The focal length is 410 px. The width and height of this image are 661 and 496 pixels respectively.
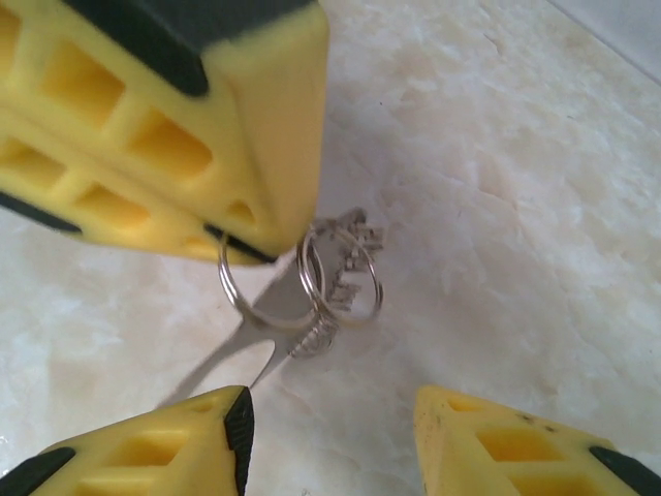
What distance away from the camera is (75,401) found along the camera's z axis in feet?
0.639

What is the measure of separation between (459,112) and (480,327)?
0.180 meters

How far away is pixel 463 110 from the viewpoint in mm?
332

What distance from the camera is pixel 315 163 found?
0.075m

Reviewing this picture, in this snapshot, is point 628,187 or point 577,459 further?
point 628,187

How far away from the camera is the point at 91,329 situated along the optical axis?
210 mm

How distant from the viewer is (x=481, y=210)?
291mm

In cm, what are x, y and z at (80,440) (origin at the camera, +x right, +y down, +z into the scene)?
(-4.2, 3.2, 6.8)

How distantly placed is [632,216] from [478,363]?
191 millimetres

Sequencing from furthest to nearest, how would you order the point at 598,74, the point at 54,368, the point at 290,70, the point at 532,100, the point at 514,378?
1. the point at 598,74
2. the point at 532,100
3. the point at 514,378
4. the point at 54,368
5. the point at 290,70

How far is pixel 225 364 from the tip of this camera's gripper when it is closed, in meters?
0.137

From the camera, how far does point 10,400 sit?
0.624ft

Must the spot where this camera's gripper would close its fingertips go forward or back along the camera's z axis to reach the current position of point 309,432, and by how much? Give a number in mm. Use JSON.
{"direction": "forward", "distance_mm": 115}

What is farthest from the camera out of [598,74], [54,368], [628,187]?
[598,74]

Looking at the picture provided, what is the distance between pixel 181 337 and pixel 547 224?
0.261m

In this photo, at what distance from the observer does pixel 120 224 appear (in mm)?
70

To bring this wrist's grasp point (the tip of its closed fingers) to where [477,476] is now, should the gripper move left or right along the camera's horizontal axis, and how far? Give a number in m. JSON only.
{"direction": "right", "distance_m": 0.020}

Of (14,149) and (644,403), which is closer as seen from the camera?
(14,149)

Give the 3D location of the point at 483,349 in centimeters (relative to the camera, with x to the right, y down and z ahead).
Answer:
(9.3, 5.9, 24.5)

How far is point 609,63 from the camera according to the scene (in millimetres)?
400

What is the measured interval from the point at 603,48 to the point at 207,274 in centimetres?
44.9

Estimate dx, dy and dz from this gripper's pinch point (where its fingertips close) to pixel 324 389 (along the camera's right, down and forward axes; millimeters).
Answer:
(-4, 38, 126)

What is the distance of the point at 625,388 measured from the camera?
0.823 feet

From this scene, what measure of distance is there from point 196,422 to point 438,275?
0.211 m

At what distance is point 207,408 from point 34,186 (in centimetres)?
5.0

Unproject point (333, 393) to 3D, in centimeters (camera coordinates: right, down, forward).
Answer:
(0.1, 7.6, 21.9)

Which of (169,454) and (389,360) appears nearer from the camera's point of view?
(169,454)
